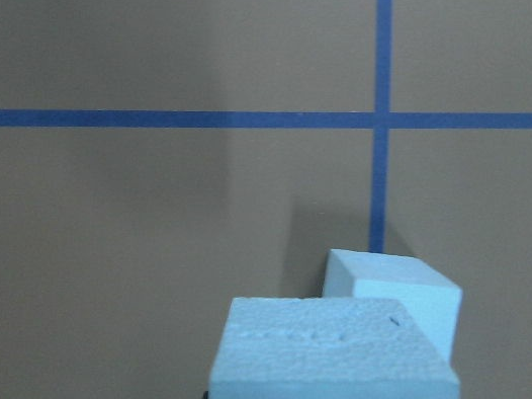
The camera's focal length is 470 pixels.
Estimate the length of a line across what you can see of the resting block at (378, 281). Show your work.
Real size ~ 8.1 cm
Endpoints: (329, 255), (457, 322)
Size in the image = sqrt((457 - 329)**2 + (322 - 255)**2) = 144 px
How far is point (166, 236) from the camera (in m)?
0.289
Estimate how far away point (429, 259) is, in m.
0.306
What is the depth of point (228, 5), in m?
0.280
